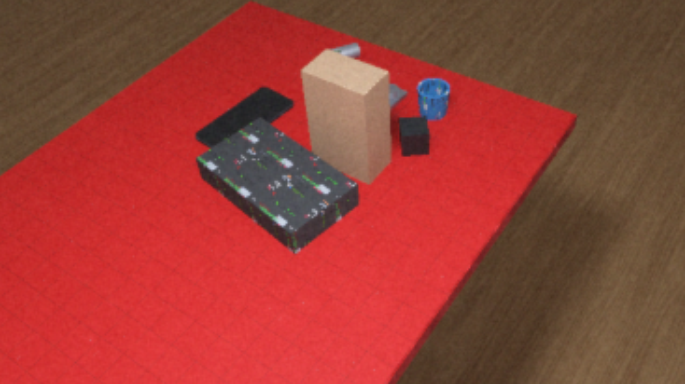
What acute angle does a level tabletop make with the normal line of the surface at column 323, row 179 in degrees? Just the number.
90
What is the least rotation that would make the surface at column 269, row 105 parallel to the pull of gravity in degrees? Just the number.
89
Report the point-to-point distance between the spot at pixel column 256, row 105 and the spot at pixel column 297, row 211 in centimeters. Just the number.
28.2
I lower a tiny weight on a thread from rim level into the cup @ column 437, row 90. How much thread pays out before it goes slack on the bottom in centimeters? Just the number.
4.3
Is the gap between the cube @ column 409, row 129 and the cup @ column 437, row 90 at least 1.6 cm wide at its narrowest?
Yes
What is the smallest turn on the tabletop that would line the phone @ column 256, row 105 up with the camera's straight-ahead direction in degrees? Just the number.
46
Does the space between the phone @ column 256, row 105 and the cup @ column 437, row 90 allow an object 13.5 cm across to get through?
Yes
